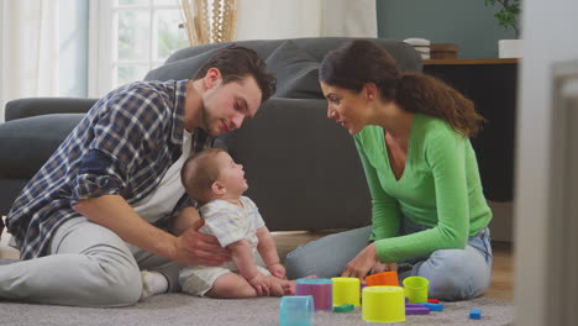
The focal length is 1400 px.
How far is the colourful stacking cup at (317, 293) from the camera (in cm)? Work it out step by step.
Edges: (294, 294), (332, 294)
True span ≈ 8.3 cm
Span in pixels = 332 - 294 = 38 px
Depth = focal length · true span / span in pixels = 1400 · 8.3 / 38 = 305.8 cm
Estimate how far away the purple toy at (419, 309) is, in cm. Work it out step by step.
Edges: (404, 309), (429, 309)
True span ≈ 5.5 cm
Span in pixels = 429 - 404 = 25 px
Depth = focal length · true span / span in pixels = 1400 · 5.5 / 25 = 308.0 cm
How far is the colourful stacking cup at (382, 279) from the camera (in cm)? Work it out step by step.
Edges: (364, 279), (398, 278)
True span ≈ 7.7 cm
Span in pixels = √((398 - 364)² + (279 - 278)²) = 34 px
Depth = focal length · true span / span in pixels = 1400 · 7.7 / 34 = 317.1 cm
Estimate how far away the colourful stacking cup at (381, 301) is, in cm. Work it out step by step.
Edges: (361, 304), (405, 304)
True span ≈ 9.2 cm
Span in pixels = 405 - 361 = 44 px
Depth = focal length · true span / span in pixels = 1400 · 9.2 / 44 = 292.7 cm
